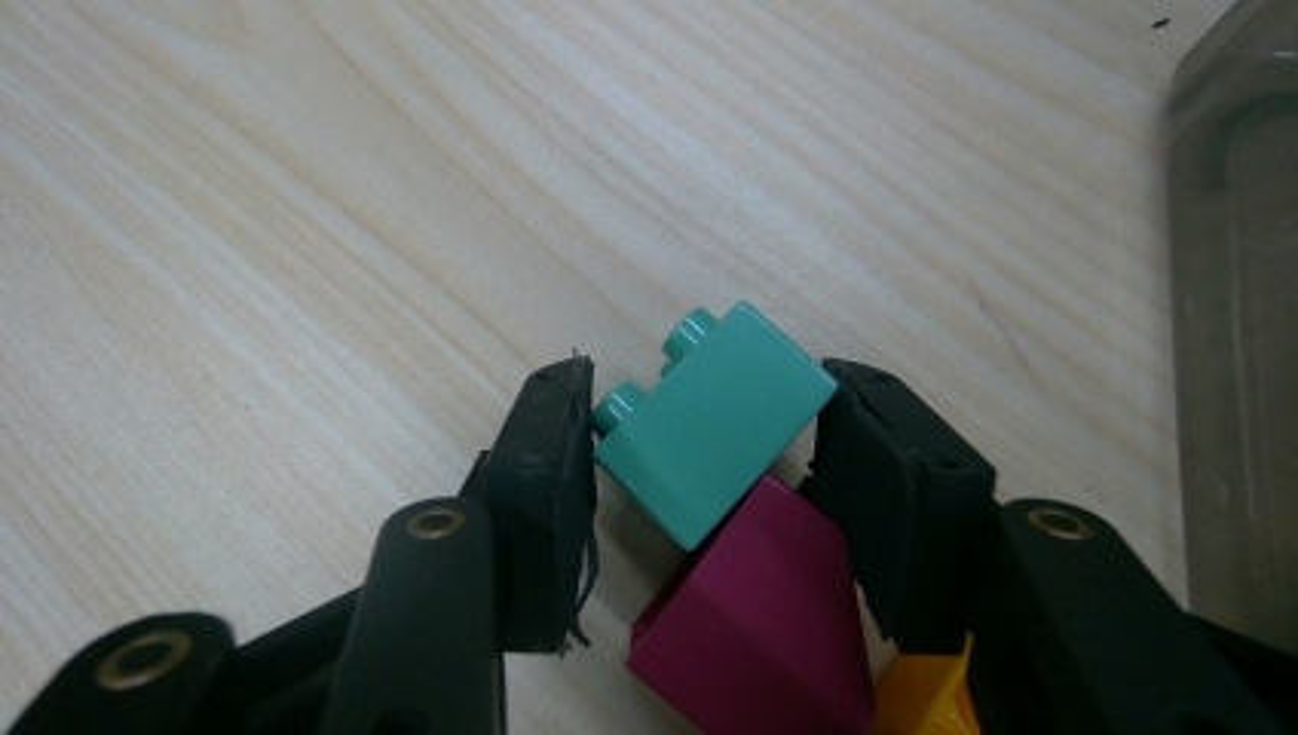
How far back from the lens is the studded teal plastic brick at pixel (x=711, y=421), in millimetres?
88 mm.
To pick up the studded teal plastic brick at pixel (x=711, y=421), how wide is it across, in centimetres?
1.8 cm.
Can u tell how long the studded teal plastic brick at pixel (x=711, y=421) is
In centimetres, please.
2.9 cm.
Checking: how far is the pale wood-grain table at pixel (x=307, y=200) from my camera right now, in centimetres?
13.5 cm.
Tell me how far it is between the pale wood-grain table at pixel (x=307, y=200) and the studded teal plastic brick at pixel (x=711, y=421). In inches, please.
3.9 in.
